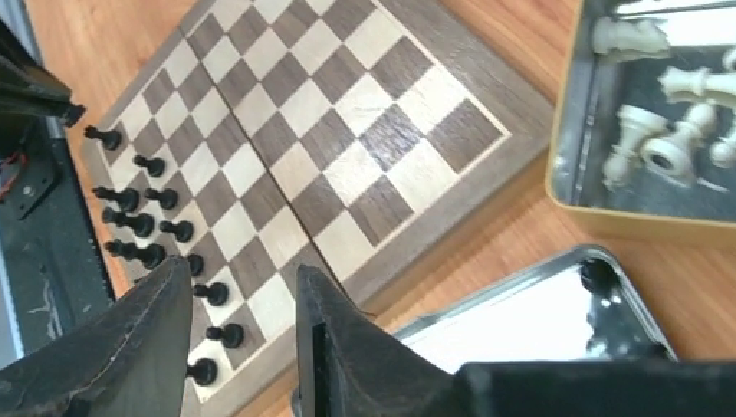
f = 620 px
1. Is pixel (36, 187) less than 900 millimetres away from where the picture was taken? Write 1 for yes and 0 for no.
1
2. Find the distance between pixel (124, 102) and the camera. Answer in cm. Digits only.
49.5
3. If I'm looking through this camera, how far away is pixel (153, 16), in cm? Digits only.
54.5
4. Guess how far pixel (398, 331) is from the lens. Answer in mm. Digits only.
347
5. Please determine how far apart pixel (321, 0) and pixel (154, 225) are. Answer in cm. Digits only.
19.8
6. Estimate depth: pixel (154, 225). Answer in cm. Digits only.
43.8
